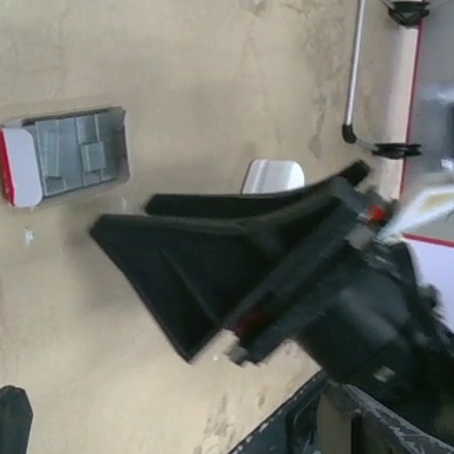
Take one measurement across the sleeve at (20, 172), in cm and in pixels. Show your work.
True size ≈ 3.4 cm
Edges: (11, 128), (27, 206)
Apparent size = √((27 − 11)² + (206 − 128)²) = 80 px
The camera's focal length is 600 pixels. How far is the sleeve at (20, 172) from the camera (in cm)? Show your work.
Distance = focal length × true size / apparent size = 600 × 3.4 / 80 = 25.5 cm
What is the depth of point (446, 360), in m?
0.248
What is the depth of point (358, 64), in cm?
59.4
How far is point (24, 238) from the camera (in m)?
0.287
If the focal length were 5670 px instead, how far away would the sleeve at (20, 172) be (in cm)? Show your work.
Distance = focal length × true size / apparent size = 5670 × 3.4 / 80 = 241.0 cm
